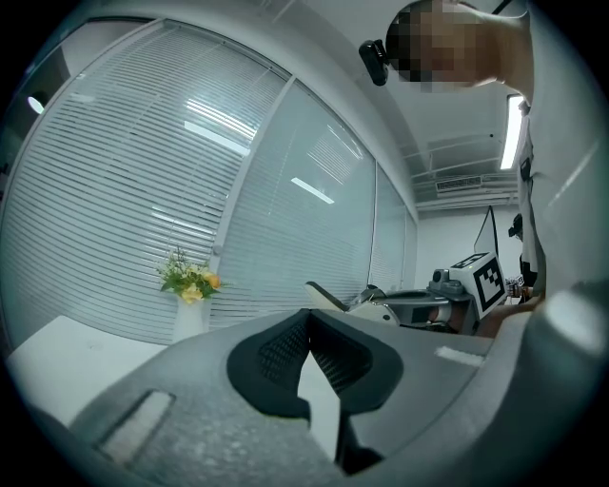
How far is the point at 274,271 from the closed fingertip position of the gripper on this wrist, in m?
0.533

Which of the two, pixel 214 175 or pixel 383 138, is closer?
pixel 214 175

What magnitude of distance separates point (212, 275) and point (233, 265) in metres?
0.159

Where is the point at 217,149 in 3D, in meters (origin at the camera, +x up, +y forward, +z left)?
(0.371, 0.465, 0.353)

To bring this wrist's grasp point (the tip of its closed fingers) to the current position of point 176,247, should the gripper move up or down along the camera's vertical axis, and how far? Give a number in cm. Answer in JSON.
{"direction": "up", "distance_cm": 3.4}

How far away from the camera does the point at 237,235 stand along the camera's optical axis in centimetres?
52.2

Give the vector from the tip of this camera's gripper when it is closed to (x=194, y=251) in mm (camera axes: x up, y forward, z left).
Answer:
(21, 312, 389)

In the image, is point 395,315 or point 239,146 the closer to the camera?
point 395,315

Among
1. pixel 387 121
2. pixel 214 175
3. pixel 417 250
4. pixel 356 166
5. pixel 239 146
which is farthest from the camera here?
pixel 417 250

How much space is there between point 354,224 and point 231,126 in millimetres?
943

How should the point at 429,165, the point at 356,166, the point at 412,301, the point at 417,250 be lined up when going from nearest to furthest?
the point at 412,301
the point at 356,166
the point at 429,165
the point at 417,250

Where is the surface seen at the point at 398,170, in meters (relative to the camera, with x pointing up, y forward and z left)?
(1.126, 1.894, -1.459)

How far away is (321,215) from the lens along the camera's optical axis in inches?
31.65

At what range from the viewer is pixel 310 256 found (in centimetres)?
74.6

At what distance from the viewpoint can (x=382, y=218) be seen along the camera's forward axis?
1339 mm

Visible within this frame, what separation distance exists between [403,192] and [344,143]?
5.215ft

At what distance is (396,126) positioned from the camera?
70.02 inches

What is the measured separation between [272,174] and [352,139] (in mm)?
958

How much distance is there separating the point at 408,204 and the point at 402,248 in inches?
36.33

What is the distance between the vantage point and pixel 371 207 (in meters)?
1.202

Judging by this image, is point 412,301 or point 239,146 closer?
point 412,301

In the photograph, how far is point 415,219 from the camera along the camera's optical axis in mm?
2469

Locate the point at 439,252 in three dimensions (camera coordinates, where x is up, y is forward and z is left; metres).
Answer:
(-0.217, 2.336, -2.767)

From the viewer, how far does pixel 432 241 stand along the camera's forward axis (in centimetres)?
247.8

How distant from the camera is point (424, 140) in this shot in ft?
5.480

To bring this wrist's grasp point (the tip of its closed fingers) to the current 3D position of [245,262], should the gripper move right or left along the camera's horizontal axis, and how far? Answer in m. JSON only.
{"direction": "left", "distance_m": 0.246}

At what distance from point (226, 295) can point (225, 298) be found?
13mm
